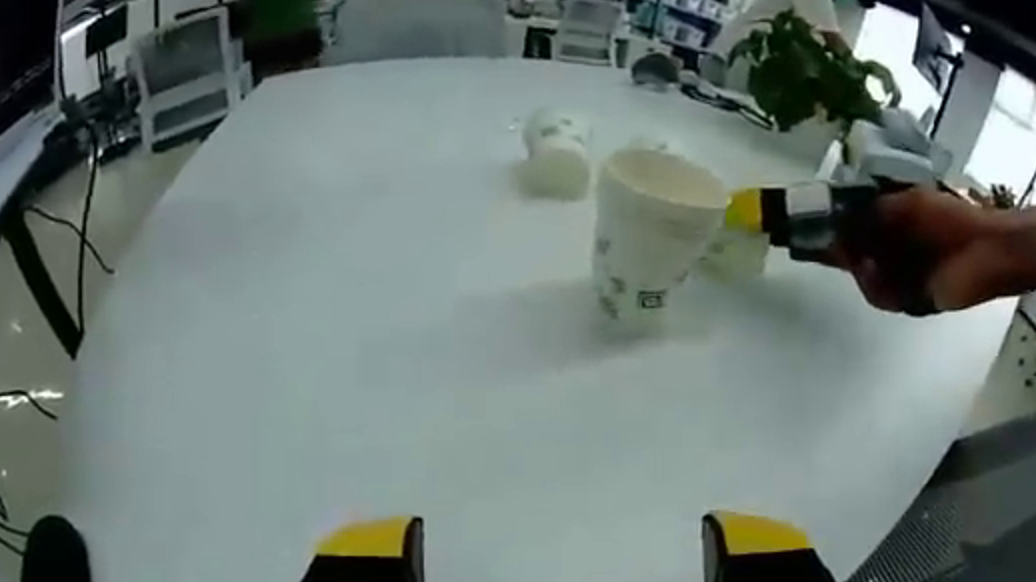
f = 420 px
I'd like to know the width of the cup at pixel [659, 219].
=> 6.2 centimetres
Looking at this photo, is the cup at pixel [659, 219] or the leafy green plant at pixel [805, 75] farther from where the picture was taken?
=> The leafy green plant
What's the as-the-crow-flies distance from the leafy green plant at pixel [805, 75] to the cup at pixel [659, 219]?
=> 67.4 centimetres
